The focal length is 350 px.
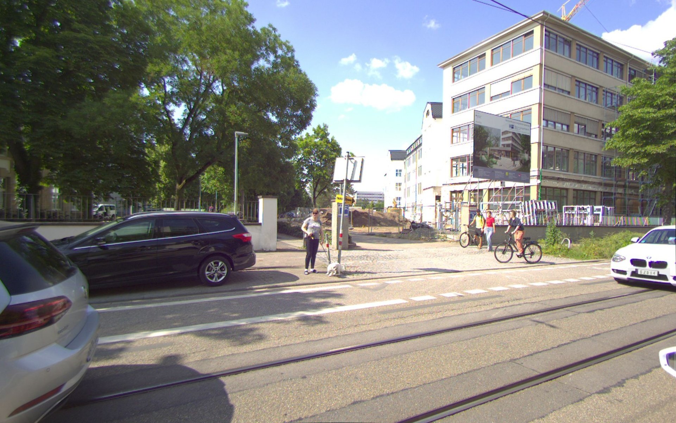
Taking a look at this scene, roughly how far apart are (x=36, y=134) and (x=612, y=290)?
21324 mm

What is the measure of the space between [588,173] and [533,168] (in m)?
10.3

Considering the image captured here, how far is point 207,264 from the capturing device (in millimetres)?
7208

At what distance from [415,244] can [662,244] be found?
9.17m

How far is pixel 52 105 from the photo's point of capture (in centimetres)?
1552

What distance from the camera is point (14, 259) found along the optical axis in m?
1.99

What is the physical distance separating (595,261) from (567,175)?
30361 millimetres

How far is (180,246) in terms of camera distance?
6.96 metres

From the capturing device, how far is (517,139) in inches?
807

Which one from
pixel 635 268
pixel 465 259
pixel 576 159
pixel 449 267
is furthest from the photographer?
pixel 576 159

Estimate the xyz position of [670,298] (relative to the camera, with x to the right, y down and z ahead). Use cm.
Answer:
(618, 151, 648)

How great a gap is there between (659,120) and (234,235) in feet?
70.5

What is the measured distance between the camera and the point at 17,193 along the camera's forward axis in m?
17.9

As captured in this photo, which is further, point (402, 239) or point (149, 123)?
point (402, 239)

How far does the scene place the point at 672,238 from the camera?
27.9 ft

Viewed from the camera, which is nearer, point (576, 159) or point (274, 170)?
point (274, 170)

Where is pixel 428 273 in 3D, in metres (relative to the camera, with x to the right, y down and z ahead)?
(2.31, 1.51, 9.14)

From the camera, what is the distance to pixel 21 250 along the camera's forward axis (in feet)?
6.68

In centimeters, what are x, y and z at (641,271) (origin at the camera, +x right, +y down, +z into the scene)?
(688, 125, 793)

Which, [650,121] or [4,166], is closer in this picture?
[650,121]

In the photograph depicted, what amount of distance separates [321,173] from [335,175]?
1253 inches

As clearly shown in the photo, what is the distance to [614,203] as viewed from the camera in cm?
4367

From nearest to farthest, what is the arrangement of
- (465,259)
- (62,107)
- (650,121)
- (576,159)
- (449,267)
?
(449,267), (465,259), (62,107), (650,121), (576,159)
